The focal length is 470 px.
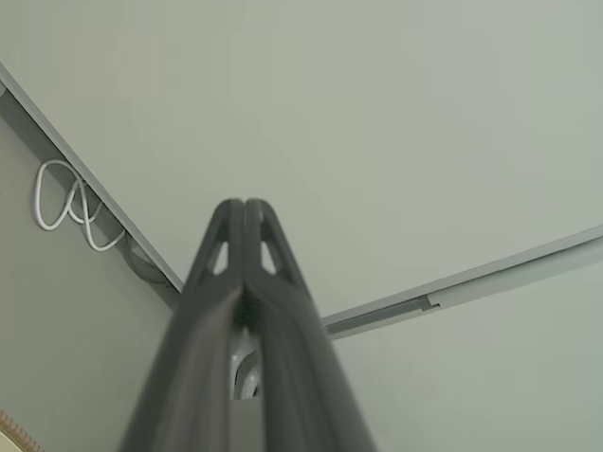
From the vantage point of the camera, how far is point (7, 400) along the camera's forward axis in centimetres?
58.5

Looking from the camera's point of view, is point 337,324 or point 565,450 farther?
point 565,450

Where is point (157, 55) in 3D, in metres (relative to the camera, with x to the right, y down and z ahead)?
(-0.215, -0.257, 0.661)

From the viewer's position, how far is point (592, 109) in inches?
28.84

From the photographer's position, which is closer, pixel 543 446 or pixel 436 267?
pixel 436 267

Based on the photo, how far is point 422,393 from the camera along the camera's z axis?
3.752ft

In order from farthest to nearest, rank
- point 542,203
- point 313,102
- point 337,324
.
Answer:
point 337,324 > point 542,203 > point 313,102

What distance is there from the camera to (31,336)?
65.1cm

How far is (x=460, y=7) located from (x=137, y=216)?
0.629 meters

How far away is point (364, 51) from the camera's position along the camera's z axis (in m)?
0.670

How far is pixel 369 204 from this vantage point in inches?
32.58

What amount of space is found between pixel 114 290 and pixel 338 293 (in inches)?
17.05

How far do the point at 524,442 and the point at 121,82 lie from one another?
1.265m

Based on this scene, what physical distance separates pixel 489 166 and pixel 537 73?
161 mm

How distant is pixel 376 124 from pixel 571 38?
0.293m

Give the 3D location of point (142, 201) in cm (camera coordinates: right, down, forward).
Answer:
(-28.6, -4.5, 81.5)

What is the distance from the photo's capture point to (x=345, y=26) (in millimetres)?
647

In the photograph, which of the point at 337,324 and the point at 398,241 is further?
the point at 337,324

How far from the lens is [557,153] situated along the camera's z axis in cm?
77.8

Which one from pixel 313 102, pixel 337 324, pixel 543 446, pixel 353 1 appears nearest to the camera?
pixel 353 1

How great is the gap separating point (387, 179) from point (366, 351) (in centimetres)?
43.5

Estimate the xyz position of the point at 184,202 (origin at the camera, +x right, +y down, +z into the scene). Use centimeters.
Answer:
(-20.9, -4.3, 81.7)

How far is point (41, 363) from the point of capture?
653 mm
